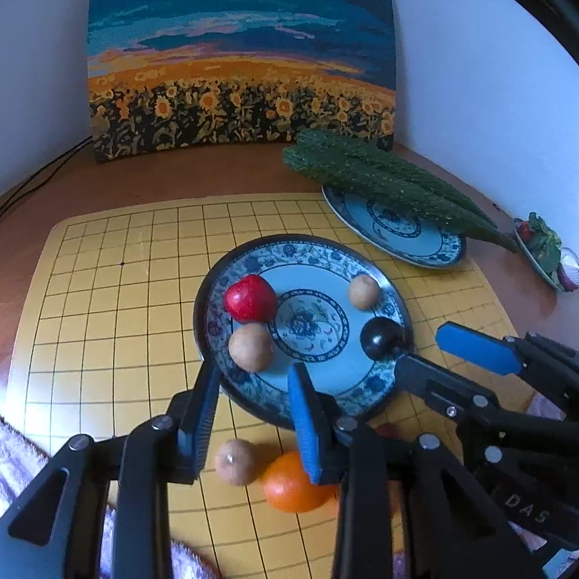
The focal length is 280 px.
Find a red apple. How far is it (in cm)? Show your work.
Location: (251, 300)
Edge pixels: (231, 316), (272, 288)
Span in pixels = √((272 − 231)² + (316 − 288)²) = 50 px
True span ≈ 2.9 cm
Distance from the camera = focal length × true span ÷ span in pixels = 280 × 2.9 ÷ 50 = 16.2 cm
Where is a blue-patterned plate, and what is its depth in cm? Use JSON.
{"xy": [314, 329], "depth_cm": 18.1}
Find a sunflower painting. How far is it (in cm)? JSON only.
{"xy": [188, 66], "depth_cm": 27.0}
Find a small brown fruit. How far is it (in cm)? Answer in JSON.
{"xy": [236, 466], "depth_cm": 11.2}
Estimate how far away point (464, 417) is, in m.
0.078
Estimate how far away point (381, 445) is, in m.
0.065
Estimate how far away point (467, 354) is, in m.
0.124
